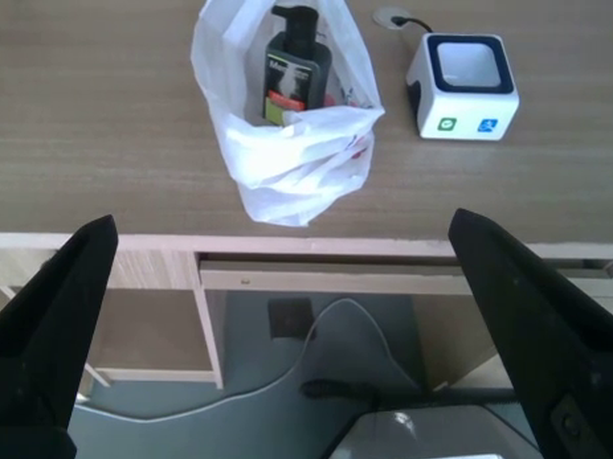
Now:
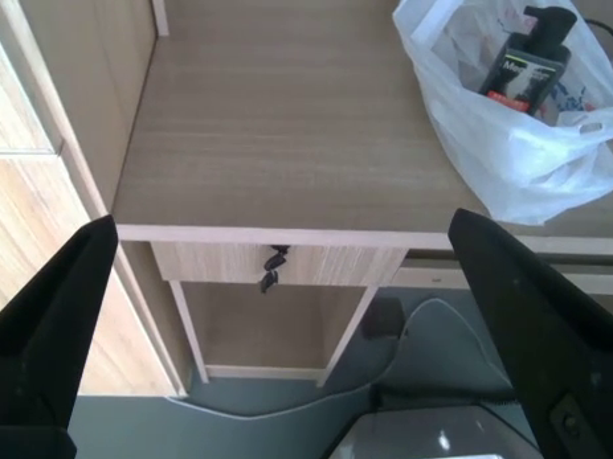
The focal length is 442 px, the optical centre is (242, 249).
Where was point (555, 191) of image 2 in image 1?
[289, 192]
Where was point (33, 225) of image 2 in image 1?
out of view
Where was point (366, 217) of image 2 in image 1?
[127, 220]
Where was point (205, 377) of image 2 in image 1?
[104, 381]
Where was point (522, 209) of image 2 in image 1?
[271, 210]
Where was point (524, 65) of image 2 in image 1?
[285, 64]
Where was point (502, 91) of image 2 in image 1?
[278, 91]
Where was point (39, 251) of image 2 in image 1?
out of view
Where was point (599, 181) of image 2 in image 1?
[332, 182]
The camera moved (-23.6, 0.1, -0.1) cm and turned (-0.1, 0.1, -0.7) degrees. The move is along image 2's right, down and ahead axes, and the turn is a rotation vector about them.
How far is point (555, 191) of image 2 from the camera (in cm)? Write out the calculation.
Same point in image 1: (289, 192)
Lens distortion: small
Without the rotation = (289, 192) rotated by (0.1, -0.1, 0.7) degrees = (289, 192)
Disparity in x = 289 - 555 = -266 px
Pixels from centre = 289 - 242 = 47 px
Depth = (focal length * move right - pixels from centre * move ahead) / disparity = (442 * (-23.6) - 47 * (-0.1)) / (-266) = (-10431.2 - (-4.7)) / (-266) = -10426.5 / (-266) = 39.2 cm
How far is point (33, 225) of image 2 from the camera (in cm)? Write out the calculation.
Same point in image 1: out of view, so can't triangulate
Depth: about 41.4 cm
